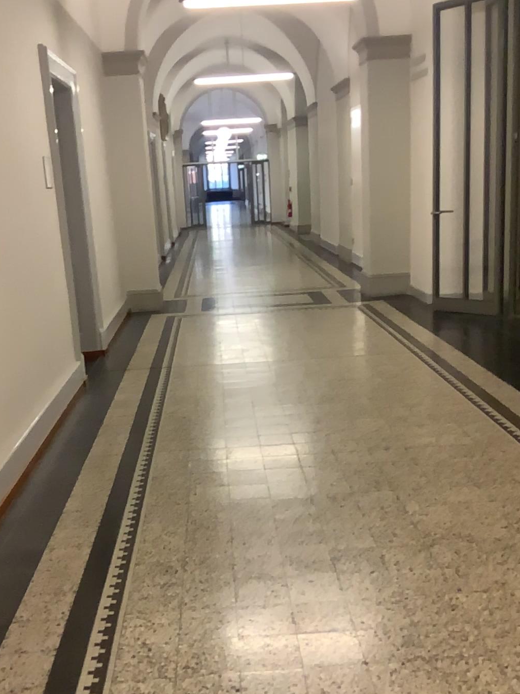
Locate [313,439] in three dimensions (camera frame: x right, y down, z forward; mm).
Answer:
(312, 537, 4729)

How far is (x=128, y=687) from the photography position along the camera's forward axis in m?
2.48

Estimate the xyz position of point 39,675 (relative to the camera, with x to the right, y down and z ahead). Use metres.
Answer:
(-0.70, 1.04, 2.55)

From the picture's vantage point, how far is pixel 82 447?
189 inches

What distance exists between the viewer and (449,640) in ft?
8.72

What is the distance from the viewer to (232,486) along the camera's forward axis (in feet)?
13.4

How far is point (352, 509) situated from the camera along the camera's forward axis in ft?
12.3

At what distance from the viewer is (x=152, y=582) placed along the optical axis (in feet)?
10.3

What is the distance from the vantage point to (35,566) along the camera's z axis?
3.29 meters

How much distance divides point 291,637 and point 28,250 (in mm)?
3108

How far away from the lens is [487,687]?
241 centimetres

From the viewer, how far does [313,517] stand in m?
3.68

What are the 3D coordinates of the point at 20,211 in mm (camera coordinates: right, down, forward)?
(-1425, -804, 4837)
